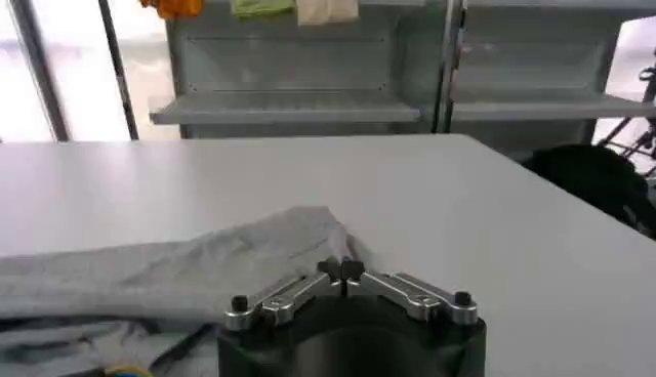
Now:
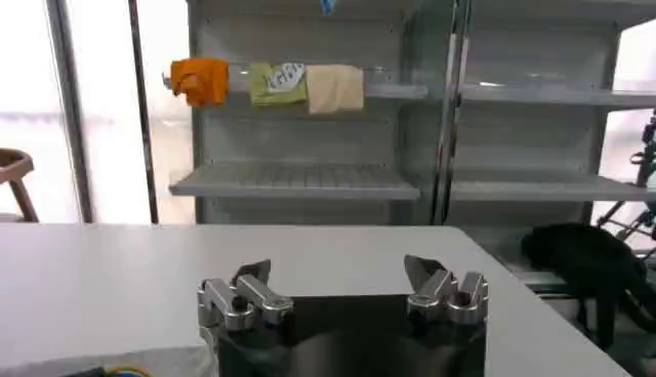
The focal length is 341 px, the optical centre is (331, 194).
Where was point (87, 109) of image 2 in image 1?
[49, 36]
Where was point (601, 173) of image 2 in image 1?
[607, 92]
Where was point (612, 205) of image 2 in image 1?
[616, 124]
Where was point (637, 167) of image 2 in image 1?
[645, 84]
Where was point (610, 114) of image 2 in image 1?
[623, 25]
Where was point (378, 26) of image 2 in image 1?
out of view
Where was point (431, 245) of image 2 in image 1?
[440, 151]
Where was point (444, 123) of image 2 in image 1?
[448, 31]
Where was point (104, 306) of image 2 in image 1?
[79, 215]
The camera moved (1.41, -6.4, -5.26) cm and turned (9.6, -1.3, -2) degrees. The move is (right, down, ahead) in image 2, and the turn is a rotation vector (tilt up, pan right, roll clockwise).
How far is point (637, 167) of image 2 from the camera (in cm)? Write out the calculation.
In image 1: (645, 84)
Lens distortion: small
With the camera's turn undone = (645, 84) rotated by (-9.6, 1.3, 2) degrees = (650, 154)
Parallax in x = 650 - 637 = 13 px
Pixels from centre = 650 - 331 = 319 px
Depth = (focal length × move right - pixels from centre × move ahead) / parallax = (341 × 1.41 - 319 × (-5.26)) / 13 = (480.81 - (-1677.94)) / 13 = 2158.75 / 13 = 166.1 cm
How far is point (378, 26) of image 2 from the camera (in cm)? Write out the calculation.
In image 1: out of view, so can't triangulate
Estimated depth ≈ 148.7 cm
